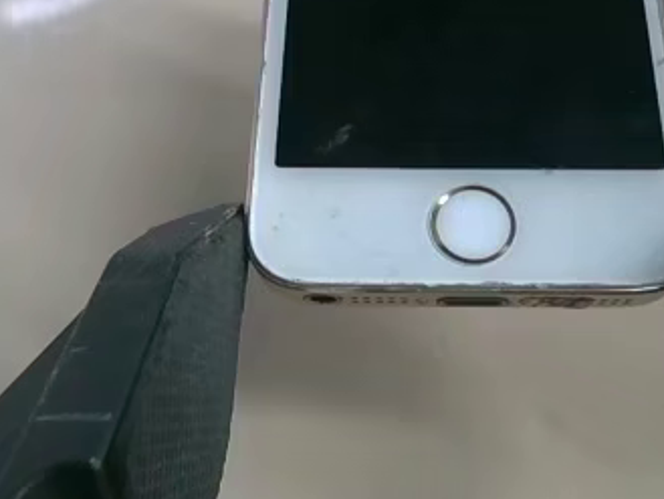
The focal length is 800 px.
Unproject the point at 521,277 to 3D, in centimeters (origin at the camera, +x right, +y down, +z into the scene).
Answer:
(2.4, 0.3, 9.8)

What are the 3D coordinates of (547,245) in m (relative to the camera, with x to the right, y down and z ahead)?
(0.027, -0.001, 0.099)

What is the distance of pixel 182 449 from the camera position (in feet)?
0.250

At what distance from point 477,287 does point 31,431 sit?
54 mm

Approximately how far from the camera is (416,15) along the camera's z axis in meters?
0.111

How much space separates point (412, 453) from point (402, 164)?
2.10 inches

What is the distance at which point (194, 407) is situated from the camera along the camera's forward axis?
0.264 ft

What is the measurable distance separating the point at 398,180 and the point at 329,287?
0.017 metres

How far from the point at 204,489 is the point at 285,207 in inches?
1.49

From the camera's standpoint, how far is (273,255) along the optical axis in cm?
10.3

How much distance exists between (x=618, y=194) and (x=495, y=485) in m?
0.057

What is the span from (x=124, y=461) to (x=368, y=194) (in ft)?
0.168

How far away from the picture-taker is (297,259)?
10.3 centimetres

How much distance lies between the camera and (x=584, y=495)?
13.3cm

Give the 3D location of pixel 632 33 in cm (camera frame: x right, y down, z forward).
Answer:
(4.2, -3.0, 10.7)

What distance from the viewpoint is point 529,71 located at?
0.350 ft

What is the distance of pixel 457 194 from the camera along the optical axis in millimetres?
103

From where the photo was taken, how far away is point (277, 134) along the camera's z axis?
10.8 centimetres
